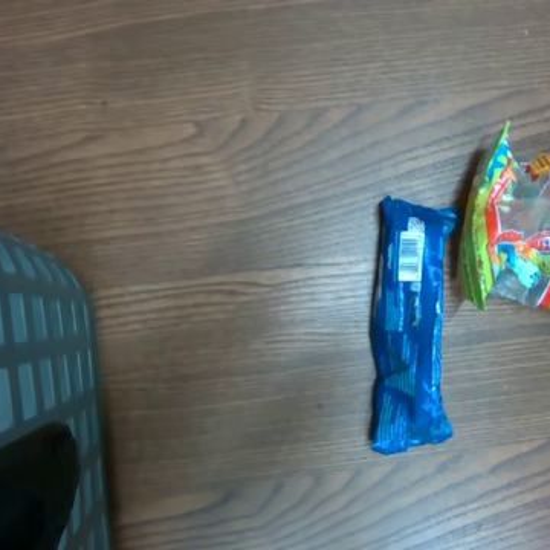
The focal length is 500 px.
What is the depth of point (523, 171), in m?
0.379
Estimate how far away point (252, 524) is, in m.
0.373
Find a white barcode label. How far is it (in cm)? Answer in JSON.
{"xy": [410, 237], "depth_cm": 36.3}
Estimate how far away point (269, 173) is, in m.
0.390
